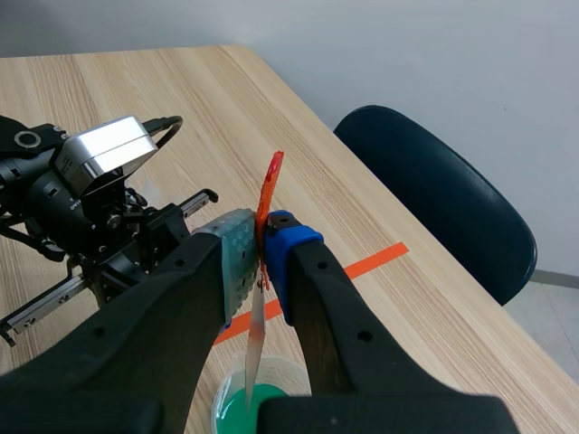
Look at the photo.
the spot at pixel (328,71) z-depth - 91 cm
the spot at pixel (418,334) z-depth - 45 cm
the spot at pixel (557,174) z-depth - 111 cm
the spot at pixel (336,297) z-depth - 8 cm
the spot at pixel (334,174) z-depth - 62 cm
